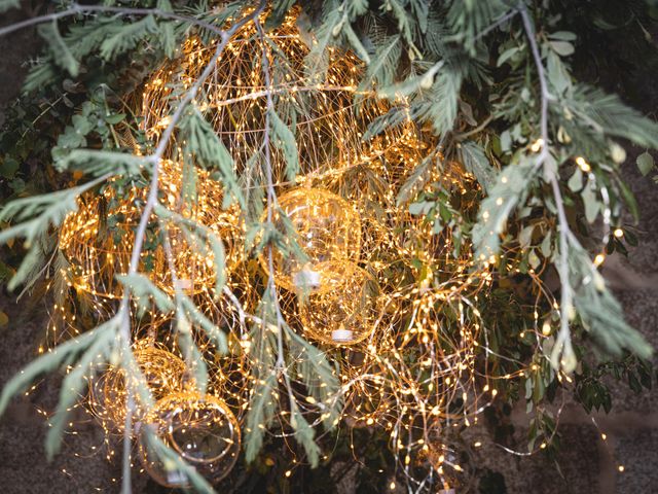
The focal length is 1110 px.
### The glass sphere lantern at x=316, y=240 — how wide is it in reality? Answer in a sentence.
Side to side, the width of the glass sphere lantern at x=316, y=240 is about 0.5 feet.

### How long is the green leaf at x=501, y=206 from one end to the other? Answer in a sentence.
The length of the green leaf at x=501, y=206 is about 0.4 feet.

### Quick one: depth of the glass sphere lantern at x=316, y=240? Answer in a sentence.
The photo places the glass sphere lantern at x=316, y=240 at a depth of 4.9 feet.

